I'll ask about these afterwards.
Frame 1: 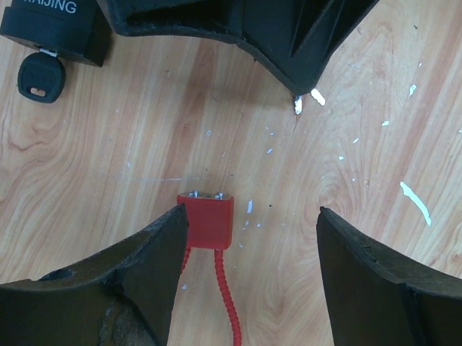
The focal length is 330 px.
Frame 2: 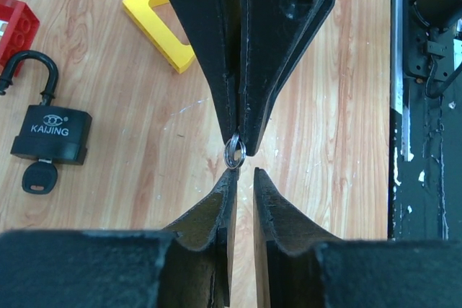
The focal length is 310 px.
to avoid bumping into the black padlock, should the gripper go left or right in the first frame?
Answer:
right
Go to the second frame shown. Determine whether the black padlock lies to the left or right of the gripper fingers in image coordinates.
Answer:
left
